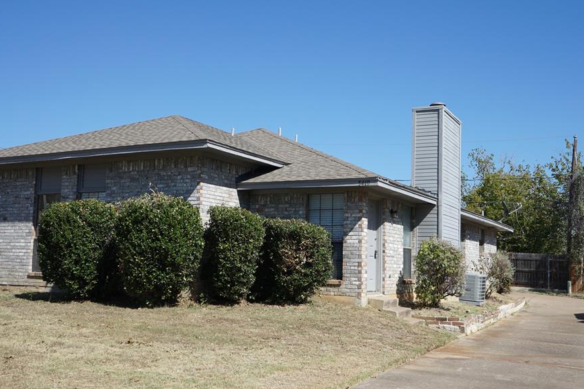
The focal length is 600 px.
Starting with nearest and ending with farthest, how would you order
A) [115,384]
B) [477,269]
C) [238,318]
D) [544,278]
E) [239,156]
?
[115,384] < [238,318] < [239,156] < [477,269] < [544,278]

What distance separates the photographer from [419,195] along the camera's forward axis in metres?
16.7

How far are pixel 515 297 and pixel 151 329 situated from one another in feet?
58.7

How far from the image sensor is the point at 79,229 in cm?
1258

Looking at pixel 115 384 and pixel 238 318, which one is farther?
pixel 238 318

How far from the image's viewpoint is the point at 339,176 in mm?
14524

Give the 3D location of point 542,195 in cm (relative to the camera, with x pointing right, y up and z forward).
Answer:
(1730, -5, 4140)

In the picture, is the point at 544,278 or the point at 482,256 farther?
the point at 544,278

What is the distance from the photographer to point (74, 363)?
7865mm

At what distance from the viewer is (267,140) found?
19598 mm

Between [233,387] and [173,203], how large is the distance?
592cm

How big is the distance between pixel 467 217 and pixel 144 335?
1507cm

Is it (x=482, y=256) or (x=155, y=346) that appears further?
(x=482, y=256)

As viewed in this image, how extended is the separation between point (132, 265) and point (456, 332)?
7.27 metres

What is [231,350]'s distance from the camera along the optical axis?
9.34 m

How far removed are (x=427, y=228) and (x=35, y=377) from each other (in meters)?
12.9

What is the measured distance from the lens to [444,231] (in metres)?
17.8

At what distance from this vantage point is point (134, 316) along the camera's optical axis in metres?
11.3

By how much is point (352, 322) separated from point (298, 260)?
1.91 m

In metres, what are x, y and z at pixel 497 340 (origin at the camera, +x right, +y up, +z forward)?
(4.45, -3.17, 12.99)

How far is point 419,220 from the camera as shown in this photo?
18.1 metres

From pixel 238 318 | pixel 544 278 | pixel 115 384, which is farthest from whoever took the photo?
pixel 544 278

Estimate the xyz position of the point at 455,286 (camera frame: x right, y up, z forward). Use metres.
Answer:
(4.26, -2.40, 15.66)
